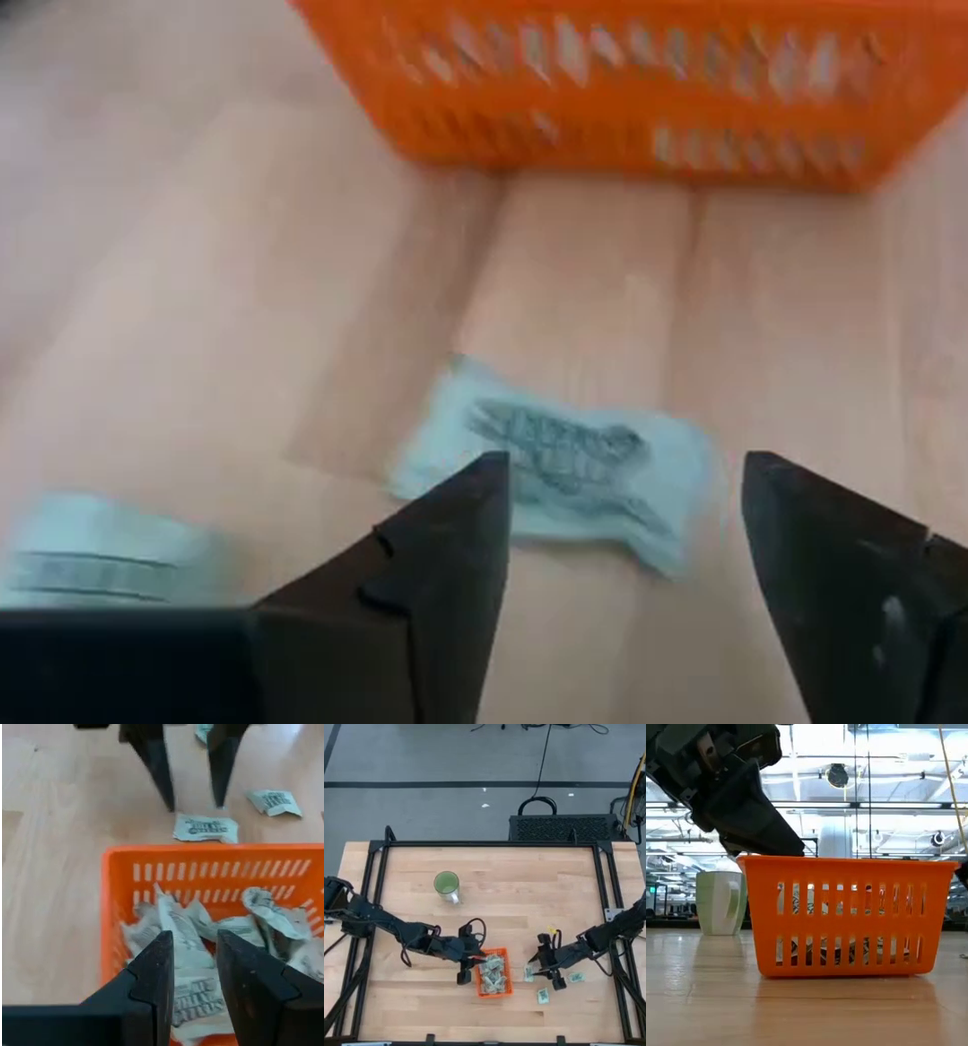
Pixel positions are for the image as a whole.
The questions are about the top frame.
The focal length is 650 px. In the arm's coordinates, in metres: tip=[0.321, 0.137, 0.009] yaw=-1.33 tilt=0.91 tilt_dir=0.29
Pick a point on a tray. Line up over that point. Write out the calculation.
Tray: pixel (620, 98)
Going straight down, the gripper lands at: (622, 514)
Offset right in the image ~ 0.002 m
Offset up in the image ~ 0.084 m
Image right, in the arm's axes = (cos(yaw), sin(yaw)) = (cos(-1.33), sin(-1.33)) = (0.238, -0.971)
Image up, in the arm's axes = (-sin(yaw), cos(yaw)) = (0.971, 0.238)
Move = offset right * image right + offset up * image up = 0.002 * (0.238, -0.971) + 0.084 * (0.971, 0.238) = (0.082, 0.018) m
Goal = tip + move = (0.321, 0.137) + (0.082, 0.018) = (0.403, 0.155) m
Length of the move = sqrt(0.082**2 + 0.018**2) = 0.084 m
Lined up before moving (within 0.02 m)? 0.084 >= 0.02, so no
